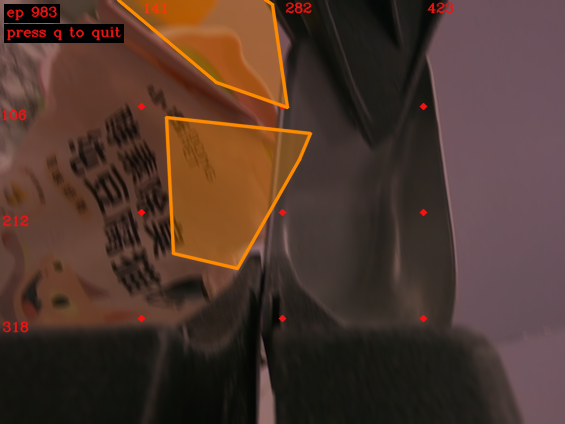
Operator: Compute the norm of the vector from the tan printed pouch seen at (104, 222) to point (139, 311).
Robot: 67 mm.
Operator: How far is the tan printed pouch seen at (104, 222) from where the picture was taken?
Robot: 248 mm.
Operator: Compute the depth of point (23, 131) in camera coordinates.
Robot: 404 mm.
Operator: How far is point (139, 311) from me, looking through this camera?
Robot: 259 mm.
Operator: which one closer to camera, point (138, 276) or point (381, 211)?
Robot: Point (381, 211).
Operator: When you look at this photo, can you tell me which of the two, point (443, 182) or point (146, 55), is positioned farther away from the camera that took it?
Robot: Point (146, 55).
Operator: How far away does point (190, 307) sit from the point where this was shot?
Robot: 262 mm.
